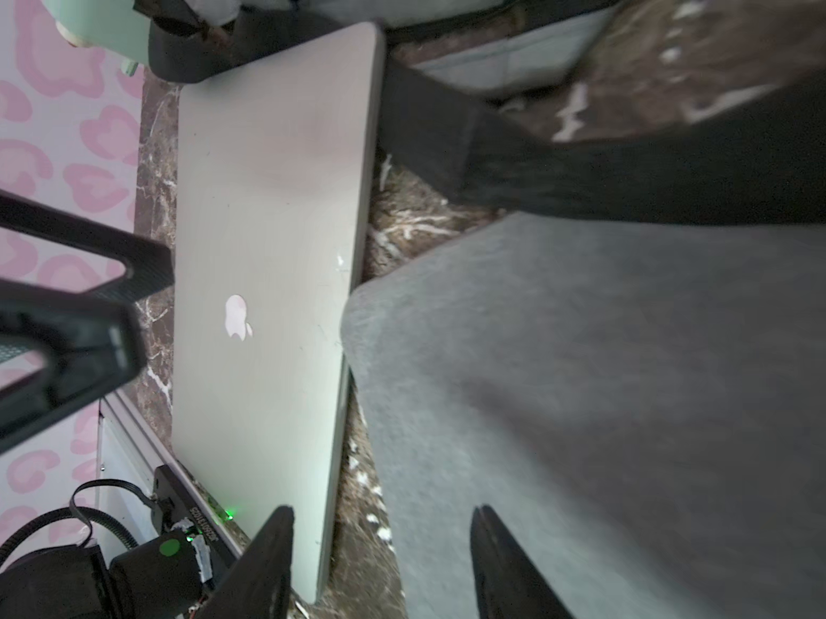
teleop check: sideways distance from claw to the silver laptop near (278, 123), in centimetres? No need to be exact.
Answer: Maybe 6 centimetres to the left.
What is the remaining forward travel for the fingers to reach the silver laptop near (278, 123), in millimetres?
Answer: Still 178 millimetres.
